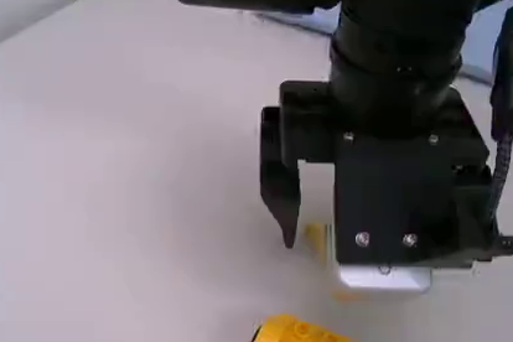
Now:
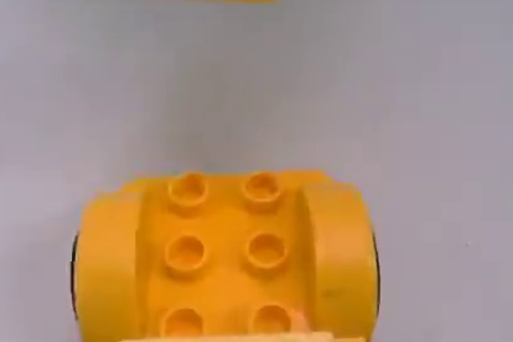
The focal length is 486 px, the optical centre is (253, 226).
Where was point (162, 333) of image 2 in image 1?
out of view
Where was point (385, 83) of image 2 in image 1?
[422, 295]
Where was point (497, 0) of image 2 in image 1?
out of view
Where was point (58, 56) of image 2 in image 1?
[263, 219]
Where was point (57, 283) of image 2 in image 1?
[234, 339]
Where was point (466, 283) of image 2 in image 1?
out of view
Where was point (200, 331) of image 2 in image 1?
out of view
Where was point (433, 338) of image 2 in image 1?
out of view
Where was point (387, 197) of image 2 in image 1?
out of view
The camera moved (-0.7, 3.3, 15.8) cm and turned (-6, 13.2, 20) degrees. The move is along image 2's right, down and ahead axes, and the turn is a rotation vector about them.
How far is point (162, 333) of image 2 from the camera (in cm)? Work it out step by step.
Match in image 1: out of view, so can't triangulate
Depth ≈ 8.6 cm
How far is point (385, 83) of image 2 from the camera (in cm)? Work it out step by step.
Match in image 1: (422, 295)
Lens distortion: small
Corrected for the turn = (422, 295) rotated by (6, -13.2, -20) degrees = (309, 203)
Parallax in y = 203 - 83 = 120 px
Pixels from centre = 203 - 226 = -23 px
Depth = (focal length * move down - pixels from centre * move ahead) / parallax = (486 * 3.3 - (-23) * 15.8) / 120 = (1603.8 - (-363.4)) / 120 = 1967.2 / 120 = 16.4 cm
